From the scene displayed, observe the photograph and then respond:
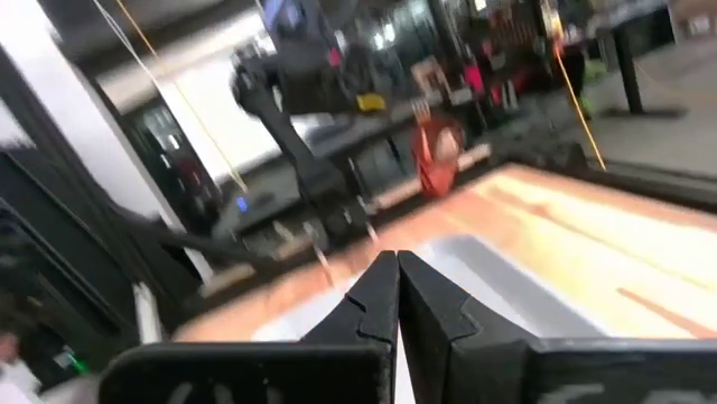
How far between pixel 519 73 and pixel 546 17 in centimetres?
37.0

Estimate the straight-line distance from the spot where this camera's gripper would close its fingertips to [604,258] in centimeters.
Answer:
37.0

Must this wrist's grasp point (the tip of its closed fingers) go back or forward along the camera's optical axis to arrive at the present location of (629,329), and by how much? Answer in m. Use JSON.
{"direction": "forward", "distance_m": 0.190}

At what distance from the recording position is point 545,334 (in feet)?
1.079

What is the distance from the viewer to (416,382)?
81mm

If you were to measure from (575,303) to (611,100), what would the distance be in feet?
12.848

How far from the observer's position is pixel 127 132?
3.220 metres

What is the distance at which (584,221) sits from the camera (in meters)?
0.459

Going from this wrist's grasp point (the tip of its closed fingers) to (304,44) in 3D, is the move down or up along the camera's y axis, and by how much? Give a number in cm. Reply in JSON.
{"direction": "up", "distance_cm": 22.8}

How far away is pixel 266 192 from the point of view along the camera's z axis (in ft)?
3.824

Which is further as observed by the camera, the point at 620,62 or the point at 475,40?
the point at 620,62

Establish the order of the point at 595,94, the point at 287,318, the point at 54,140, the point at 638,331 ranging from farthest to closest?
the point at 595,94, the point at 54,140, the point at 287,318, the point at 638,331

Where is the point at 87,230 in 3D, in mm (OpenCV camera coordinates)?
(-1941, 202, 2513)

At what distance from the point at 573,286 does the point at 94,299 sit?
286.8cm

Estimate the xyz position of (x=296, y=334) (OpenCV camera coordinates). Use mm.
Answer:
(-96, 184, 502)

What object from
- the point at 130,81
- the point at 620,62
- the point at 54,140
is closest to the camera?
the point at 54,140

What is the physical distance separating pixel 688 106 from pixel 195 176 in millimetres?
4102

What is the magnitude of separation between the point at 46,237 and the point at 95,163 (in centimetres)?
106.6

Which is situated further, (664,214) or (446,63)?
(446,63)

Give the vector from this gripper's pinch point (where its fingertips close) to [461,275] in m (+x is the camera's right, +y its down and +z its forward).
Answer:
(0.112, 0.076, 0.358)

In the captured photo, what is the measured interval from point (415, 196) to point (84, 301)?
8.409 feet

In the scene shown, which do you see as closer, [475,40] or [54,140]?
[54,140]

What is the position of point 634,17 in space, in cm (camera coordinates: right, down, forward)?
(176.7, -121.0, 236.6)

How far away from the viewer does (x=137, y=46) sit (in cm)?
307.4

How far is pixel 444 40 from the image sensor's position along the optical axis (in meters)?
3.185

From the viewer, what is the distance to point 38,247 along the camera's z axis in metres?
2.197

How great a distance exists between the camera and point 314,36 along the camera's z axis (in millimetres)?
489
